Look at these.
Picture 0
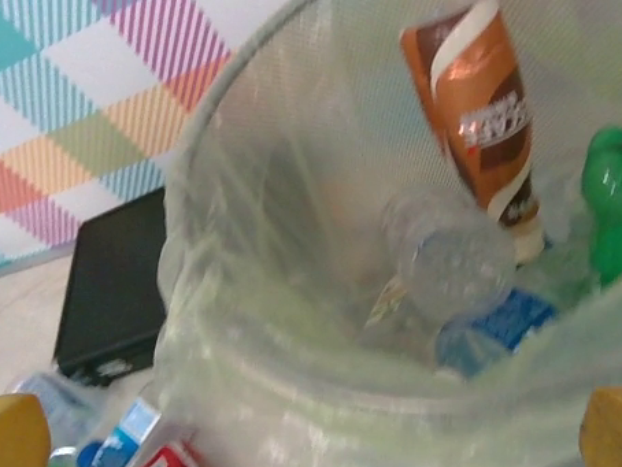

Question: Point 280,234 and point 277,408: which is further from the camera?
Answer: point 280,234

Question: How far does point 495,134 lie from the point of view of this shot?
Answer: 30.0 cm

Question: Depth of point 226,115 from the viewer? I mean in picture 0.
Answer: 29.1 cm

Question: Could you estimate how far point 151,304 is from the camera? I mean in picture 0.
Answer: 54.3 cm

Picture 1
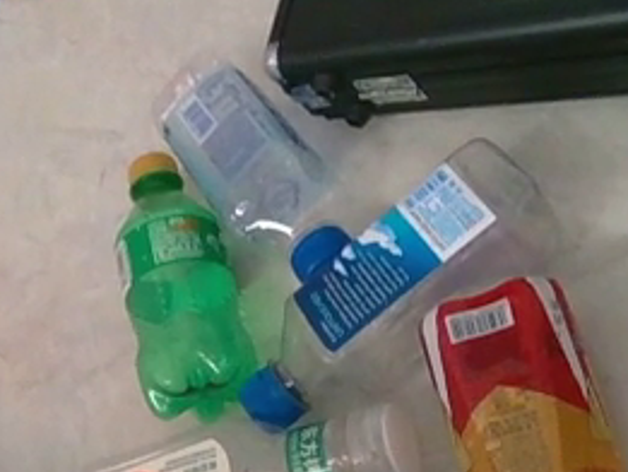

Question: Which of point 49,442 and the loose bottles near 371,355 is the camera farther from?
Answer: point 49,442

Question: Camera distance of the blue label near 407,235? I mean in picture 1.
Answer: 42.1 cm

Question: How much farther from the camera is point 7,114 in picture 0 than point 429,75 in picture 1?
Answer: 13.9 cm

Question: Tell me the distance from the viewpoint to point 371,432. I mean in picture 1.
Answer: 40.3 cm

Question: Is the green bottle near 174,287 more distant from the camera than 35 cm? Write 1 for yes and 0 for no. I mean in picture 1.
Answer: 1

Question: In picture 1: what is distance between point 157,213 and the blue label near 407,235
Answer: 15.1 cm

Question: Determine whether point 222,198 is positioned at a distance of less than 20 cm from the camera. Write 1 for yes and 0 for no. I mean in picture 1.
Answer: 0

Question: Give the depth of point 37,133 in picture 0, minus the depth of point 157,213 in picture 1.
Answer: 12.1 cm

